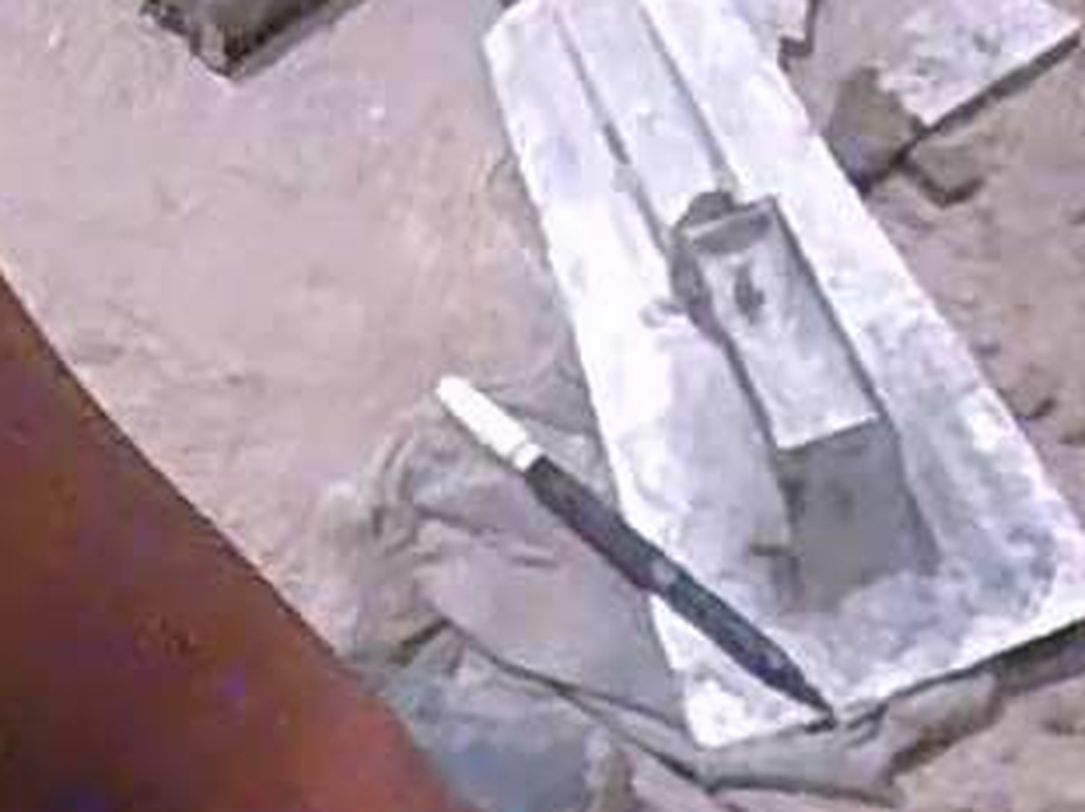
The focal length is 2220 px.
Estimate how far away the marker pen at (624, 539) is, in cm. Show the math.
Edges: (438, 386), (830, 725)
Actual size across the line of sight ≈ 14.2 cm
Size in the image = √((830 − 438)² + (725 − 386)²) = 518 px
Depth = focal length × actual size ÷ size in the image = 2220 × 14.2 ÷ 518 = 60.9 cm
